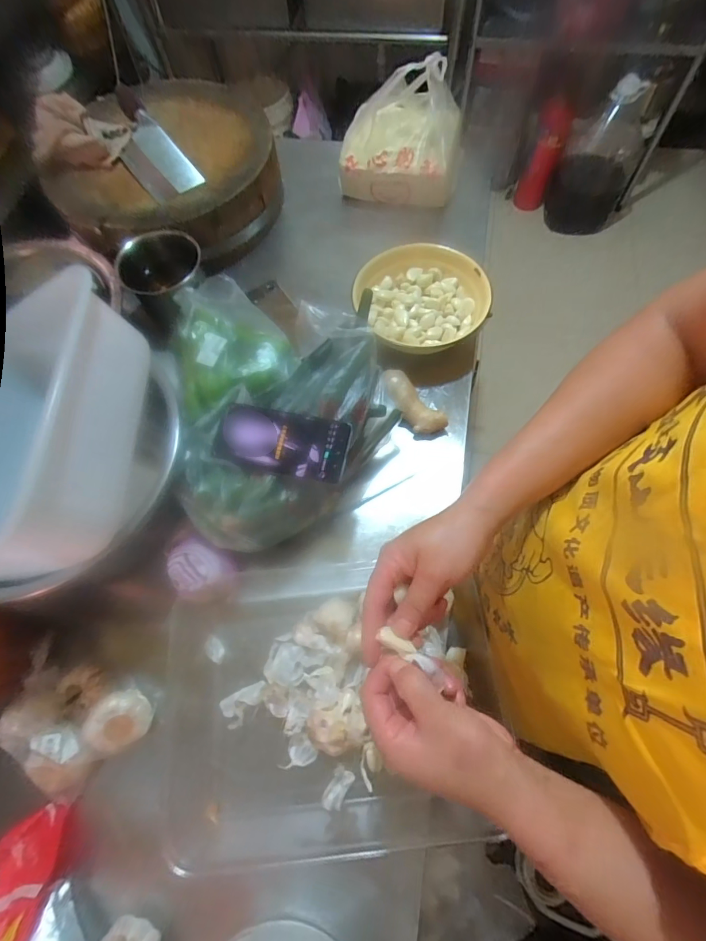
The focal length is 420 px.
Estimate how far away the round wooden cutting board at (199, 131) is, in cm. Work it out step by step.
Edges: (40, 174), (281, 174)
Real size: about 44.9 cm
Apparent size = 281 - 40 = 241 px
Depth = focal length * real size / apparent size = 420 * 44.9 / 241 = 78.2 cm
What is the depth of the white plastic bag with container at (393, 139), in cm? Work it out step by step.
Edges: (433, 53), (432, 208)
Real size: about 29.0 cm
Apparent size = sqrt((433 - 432)^2 + (208 - 53)^2) = 155 px
Depth = focal length * real size / apparent size = 420 * 29.0 / 155 = 78.6 cm
